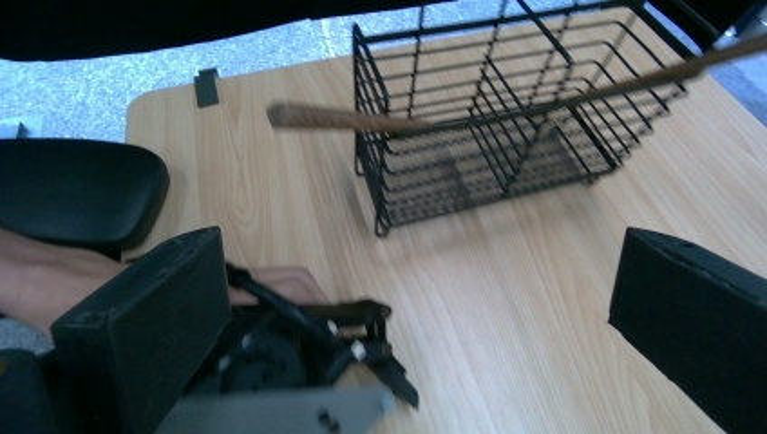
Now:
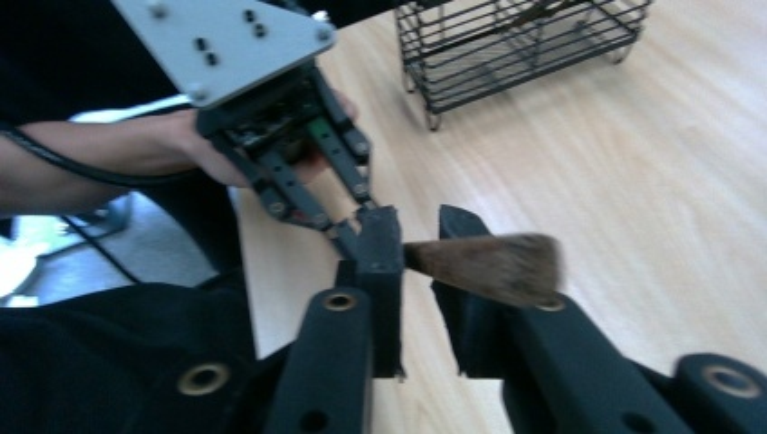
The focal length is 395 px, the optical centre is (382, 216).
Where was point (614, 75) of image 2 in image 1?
[585, 200]
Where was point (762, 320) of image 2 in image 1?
out of view
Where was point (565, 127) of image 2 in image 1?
[527, 259]
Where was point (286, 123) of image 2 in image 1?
hidden
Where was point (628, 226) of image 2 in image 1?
[581, 407]
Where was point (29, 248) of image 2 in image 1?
out of view
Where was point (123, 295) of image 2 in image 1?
out of view
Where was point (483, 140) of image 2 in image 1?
[437, 259]
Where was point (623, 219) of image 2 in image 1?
[577, 397]
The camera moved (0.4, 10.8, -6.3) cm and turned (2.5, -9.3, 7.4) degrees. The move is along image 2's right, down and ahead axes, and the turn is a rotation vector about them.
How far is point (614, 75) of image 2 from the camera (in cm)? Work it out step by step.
Same point in image 1: (585, 200)
Lens distortion: small
Without the rotation = (585, 200) rotated by (-2.5, 9.3, -7.4) degrees = (670, 183)
Disparity in y = 183 - 75 = 108 px
Pixels from centre = 183 - 216 = -33 px
Depth = (focal length * move down - pixels from centre * move ahead) / disparity = (395 * 10.8 - (-33) * (-6.3)) / 108 = (4266 - 207.9) / 108 = 4058.1 / 108 = 37.6 cm
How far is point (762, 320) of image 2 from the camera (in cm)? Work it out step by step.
Same point in image 1: out of view, so can't triangulate
Depth by eye: about 23.8 cm
